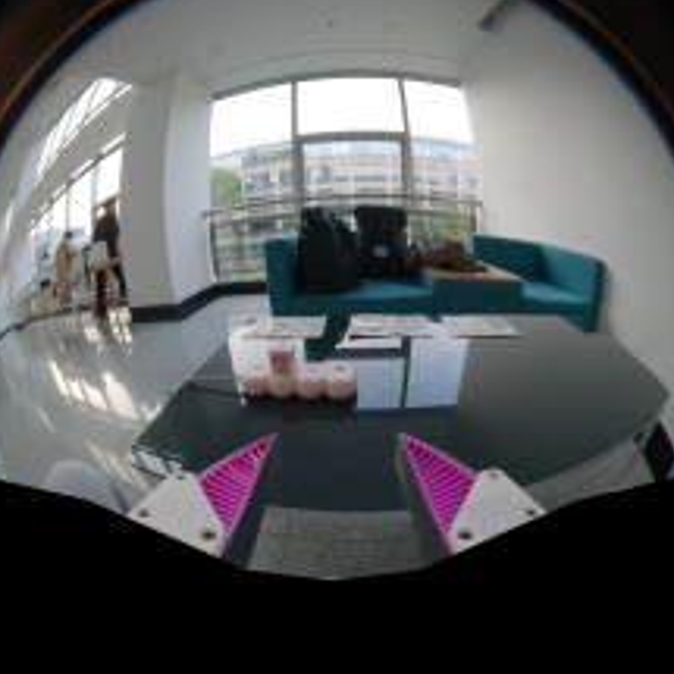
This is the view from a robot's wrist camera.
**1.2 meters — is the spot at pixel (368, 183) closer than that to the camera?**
nope

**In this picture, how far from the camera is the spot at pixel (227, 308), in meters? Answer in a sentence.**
Measured from the camera, the spot at pixel (227, 308) is 2.709 meters away.

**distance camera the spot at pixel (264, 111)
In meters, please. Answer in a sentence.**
The z-distance from the camera to the spot at pixel (264, 111) is 2.474 meters.

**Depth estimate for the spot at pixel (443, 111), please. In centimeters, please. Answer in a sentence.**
From the lens, the spot at pixel (443, 111) is about 227.3 centimeters away.

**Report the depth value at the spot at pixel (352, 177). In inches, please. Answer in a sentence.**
In this image, the depth of the spot at pixel (352, 177) is roughly 110.9 inches.

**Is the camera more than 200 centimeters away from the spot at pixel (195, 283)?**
yep

